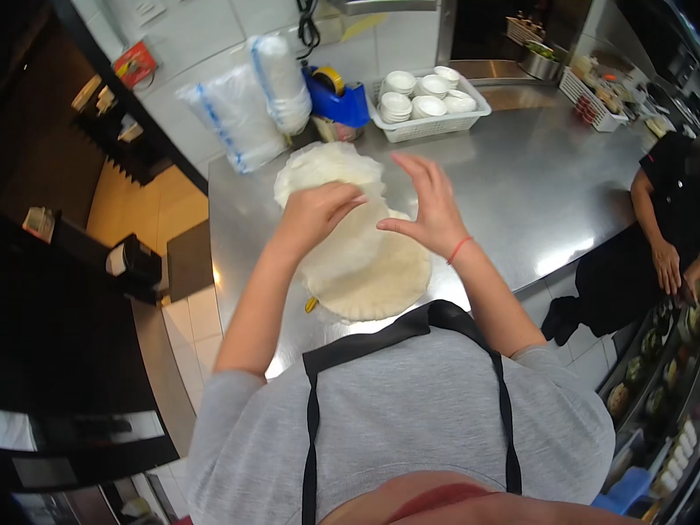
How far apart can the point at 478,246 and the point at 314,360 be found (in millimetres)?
238

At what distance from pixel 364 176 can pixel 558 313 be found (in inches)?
63.82

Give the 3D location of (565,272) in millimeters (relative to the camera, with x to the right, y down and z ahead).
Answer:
(1165, 52, 1116)

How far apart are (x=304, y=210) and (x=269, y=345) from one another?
0.181m

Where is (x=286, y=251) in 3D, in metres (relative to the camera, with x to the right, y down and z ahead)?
(-0.074, -0.013, 0.307)

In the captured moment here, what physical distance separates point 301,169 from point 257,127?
0.248 meters

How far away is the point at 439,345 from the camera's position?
0.238 metres

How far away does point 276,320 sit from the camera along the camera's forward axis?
1.095ft

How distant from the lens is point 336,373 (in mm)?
236

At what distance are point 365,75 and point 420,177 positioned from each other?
1.715ft

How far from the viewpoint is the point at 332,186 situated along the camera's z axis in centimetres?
30.0

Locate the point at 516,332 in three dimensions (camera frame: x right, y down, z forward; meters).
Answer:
(0.214, 0.090, 0.290)

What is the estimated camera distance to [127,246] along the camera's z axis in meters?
1.260

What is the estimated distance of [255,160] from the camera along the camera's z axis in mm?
656

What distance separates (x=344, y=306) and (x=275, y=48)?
1.667ft

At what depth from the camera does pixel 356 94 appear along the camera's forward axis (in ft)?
1.644

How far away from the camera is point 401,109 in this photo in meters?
0.572

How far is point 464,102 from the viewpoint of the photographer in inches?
22.09
